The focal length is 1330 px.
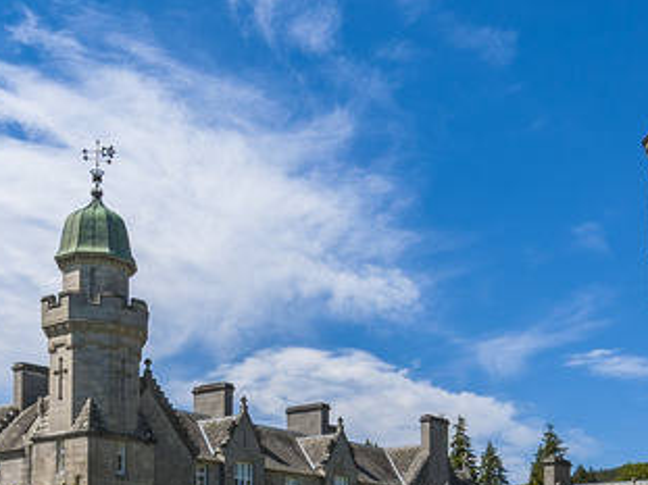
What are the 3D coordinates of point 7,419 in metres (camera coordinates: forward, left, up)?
(62.56, 14.75, -8.27)

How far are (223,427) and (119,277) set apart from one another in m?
9.57

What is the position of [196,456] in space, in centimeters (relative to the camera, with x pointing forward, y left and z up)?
(6023, 572, -969)

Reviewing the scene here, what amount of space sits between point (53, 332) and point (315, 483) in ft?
56.0

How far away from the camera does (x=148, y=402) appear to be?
194 feet

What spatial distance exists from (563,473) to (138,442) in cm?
2174

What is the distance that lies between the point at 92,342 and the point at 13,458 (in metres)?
7.06

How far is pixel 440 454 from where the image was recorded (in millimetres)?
76220

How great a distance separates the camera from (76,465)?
2169 inches

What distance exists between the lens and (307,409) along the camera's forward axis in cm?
7230

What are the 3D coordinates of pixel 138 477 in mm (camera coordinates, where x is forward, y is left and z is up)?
(56948, 7887, -10036)

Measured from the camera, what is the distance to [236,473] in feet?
205

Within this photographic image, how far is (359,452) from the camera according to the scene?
74250 millimetres

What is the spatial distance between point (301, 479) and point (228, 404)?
5.26 m

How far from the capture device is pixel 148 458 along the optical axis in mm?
57662

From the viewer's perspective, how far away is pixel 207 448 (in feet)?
203

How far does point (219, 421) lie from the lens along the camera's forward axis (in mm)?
63996

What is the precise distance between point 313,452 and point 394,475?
824 cm
